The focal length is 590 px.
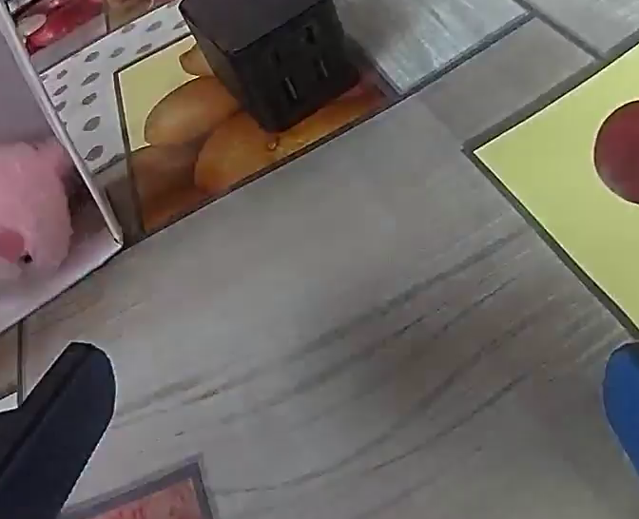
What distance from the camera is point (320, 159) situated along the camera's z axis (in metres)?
0.194

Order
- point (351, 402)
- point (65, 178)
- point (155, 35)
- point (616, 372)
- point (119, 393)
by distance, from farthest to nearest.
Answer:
point (155, 35) > point (65, 178) > point (119, 393) > point (351, 402) > point (616, 372)

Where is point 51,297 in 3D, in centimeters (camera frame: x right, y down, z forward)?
(-9.3, 1.6, 19.1)

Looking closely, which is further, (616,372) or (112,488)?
(112,488)

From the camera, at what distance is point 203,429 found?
149 millimetres

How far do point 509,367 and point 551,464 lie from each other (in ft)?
0.088

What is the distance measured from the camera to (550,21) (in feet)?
0.640

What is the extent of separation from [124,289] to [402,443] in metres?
0.103

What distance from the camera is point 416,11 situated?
0.735ft

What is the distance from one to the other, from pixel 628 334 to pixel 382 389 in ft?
0.203

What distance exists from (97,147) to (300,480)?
0.163 metres

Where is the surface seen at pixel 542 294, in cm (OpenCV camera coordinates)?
(5.7, 1.0, 14.3)

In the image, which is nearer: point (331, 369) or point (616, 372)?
point (616, 372)

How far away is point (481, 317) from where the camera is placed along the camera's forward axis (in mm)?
145

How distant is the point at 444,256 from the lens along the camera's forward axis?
0.159 meters

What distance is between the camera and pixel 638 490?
0.108 meters

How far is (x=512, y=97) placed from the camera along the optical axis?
7.24 inches

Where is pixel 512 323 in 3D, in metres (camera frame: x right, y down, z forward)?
(0.048, 0.017, 0.141)

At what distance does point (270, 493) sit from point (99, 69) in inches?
8.83

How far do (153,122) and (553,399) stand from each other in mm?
184

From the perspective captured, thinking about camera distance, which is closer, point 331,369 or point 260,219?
point 331,369

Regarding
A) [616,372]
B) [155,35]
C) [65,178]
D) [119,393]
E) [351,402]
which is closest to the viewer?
[616,372]

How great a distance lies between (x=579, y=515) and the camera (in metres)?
0.110
